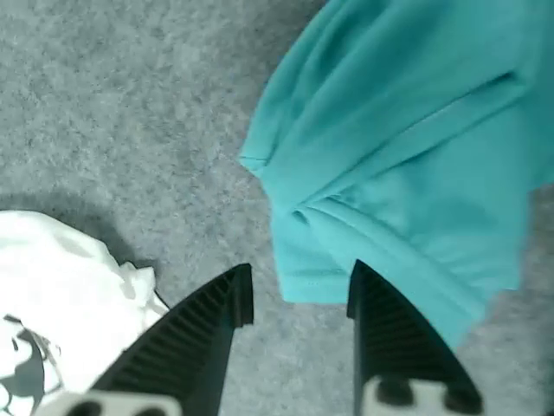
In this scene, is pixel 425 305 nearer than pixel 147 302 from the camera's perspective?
Yes

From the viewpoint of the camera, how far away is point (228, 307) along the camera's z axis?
11.4cm

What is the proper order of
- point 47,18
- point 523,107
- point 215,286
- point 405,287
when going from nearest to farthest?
point 215,286
point 523,107
point 405,287
point 47,18

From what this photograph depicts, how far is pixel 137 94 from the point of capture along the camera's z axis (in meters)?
0.20

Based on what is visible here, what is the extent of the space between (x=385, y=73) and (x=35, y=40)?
18.4 cm

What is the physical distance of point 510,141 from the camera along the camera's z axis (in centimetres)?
16.2

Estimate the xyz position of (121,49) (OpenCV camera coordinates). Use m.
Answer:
(-0.078, -0.080, 0.198)

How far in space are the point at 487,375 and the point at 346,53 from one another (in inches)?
6.85

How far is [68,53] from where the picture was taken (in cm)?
20.6

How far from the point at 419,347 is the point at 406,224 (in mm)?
95

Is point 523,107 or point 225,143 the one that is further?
point 225,143

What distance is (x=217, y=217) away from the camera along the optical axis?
0.672 ft

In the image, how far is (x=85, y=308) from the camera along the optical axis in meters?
0.21

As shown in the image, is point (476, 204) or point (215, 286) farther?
point (476, 204)

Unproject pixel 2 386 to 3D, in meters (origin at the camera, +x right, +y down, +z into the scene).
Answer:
(-0.142, 0.092, 0.201)

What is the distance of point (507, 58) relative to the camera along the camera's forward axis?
0.501 ft

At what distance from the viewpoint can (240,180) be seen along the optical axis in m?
0.20

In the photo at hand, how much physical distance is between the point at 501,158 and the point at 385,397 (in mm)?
129

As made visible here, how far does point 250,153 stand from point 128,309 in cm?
10.7

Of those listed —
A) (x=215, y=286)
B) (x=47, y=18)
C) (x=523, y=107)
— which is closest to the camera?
(x=215, y=286)

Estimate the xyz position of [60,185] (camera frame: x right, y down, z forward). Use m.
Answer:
(-0.123, -0.013, 0.224)

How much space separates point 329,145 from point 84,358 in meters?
0.17

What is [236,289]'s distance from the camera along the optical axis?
0.390 feet
